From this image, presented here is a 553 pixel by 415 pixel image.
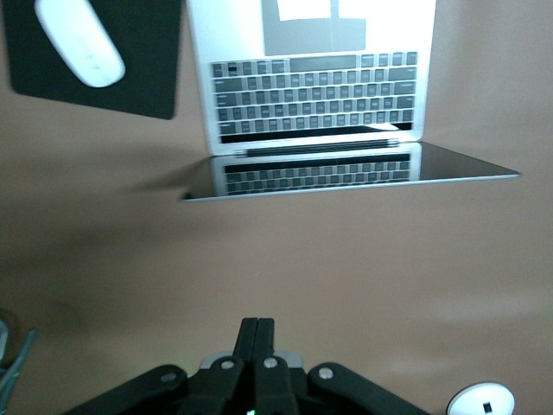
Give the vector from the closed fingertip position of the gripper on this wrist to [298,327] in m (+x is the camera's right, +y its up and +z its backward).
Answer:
(0.045, -0.144, -0.431)

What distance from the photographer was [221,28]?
1.348ft

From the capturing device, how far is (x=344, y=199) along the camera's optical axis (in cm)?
51.3

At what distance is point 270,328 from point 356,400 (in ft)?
0.206

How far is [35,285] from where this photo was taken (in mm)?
528

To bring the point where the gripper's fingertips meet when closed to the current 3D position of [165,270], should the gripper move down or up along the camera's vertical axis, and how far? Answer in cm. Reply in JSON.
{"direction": "down", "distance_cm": 3.2}

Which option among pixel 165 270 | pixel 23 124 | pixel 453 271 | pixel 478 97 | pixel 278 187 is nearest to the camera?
pixel 278 187

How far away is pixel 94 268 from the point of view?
0.525 meters

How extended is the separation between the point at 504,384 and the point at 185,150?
0.778 meters

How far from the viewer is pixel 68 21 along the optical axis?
383 mm

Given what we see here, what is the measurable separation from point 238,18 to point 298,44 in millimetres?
80

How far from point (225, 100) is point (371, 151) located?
20.6 centimetres

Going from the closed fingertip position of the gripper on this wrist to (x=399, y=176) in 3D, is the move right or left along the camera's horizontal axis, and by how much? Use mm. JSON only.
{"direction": "right", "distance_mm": 134}

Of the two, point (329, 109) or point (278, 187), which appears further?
point (329, 109)

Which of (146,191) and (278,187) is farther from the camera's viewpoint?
(146,191)

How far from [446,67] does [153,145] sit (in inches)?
16.36

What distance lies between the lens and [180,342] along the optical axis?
1.934 ft

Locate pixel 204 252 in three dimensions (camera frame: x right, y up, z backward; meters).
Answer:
(-0.118, -0.066, -0.529)

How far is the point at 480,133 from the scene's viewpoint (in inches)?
19.29

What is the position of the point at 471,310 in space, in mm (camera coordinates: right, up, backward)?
(353, -183, -611)

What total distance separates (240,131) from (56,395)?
1.954 ft

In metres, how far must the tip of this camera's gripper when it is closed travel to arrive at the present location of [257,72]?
0.362

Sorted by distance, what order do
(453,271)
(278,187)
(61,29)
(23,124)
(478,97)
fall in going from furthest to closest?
1. (453,271)
2. (478,97)
3. (23,124)
4. (61,29)
5. (278,187)

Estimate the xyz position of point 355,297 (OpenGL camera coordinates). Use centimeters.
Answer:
(13.3, -15.1, -58.2)

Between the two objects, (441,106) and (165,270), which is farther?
(165,270)

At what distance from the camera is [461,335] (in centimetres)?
63.2

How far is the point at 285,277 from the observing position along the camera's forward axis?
0.556 metres
